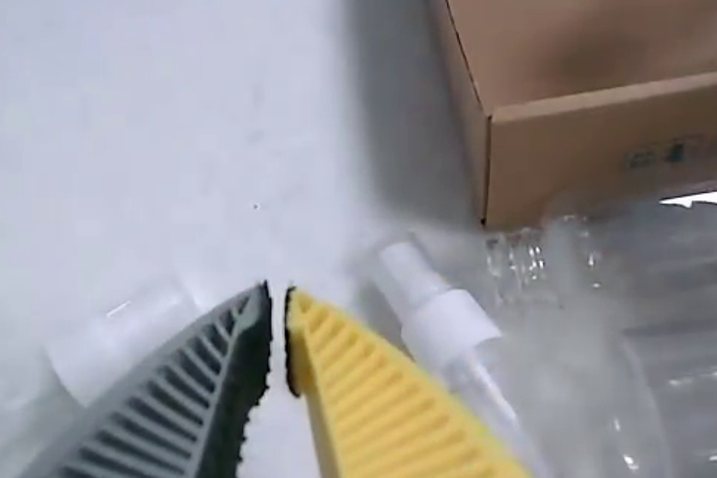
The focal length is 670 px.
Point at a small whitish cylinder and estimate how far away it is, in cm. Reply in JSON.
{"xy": [111, 338], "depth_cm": 19.2}
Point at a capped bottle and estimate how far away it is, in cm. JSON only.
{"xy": [440, 316], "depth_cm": 16.5}
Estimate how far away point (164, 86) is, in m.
0.250
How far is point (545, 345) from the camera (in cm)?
17.2
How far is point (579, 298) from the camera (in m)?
0.175
